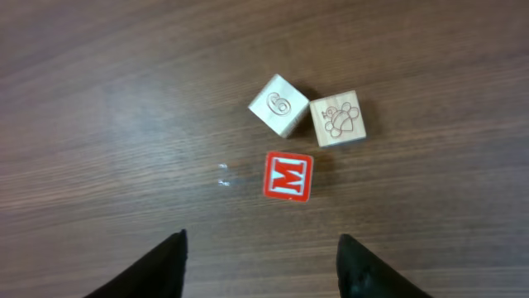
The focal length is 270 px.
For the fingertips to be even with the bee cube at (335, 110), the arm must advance 0.09 meters.
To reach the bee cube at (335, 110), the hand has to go right.
